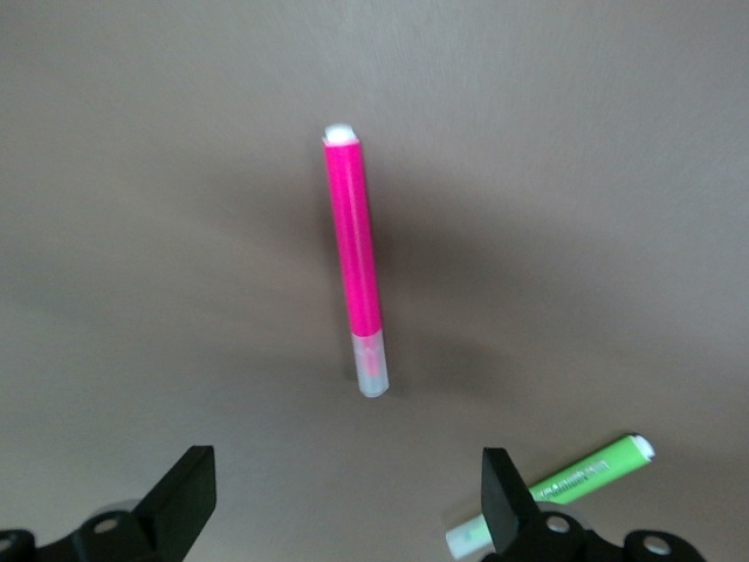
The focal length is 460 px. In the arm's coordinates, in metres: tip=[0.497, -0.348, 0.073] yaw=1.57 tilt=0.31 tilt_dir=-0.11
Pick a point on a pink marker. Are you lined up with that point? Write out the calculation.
Pink marker: at (342, 143)
Spot straight below the gripper: (362, 356)
Error right in the picture ≈ -0.006 m
Error up in the picture ≈ 0.102 m
Picture right, in the arm's axes = (cos(yaw), sin(yaw)) = (cos(1.57), sin(1.57)) = (0.001, 1.000)
Picture up, in the arm's axes = (-sin(yaw), cos(yaw)) = (-1.000, 0.001)
Move = error right * picture right + error up * picture up = -0.006 * (0.001, 1.000) + 0.102 * (-1.000, 0.001) = (-0.102, -0.006) m
Goal = tip + move = (0.497, -0.348) + (-0.102, -0.006) = (0.395, -0.354) m
Length of the move = sqrt((-0.102)^2 + (-0.006)^2) = 0.102 m
Lined up (within 0.02 m)? 0.102 >= 0.02, so no
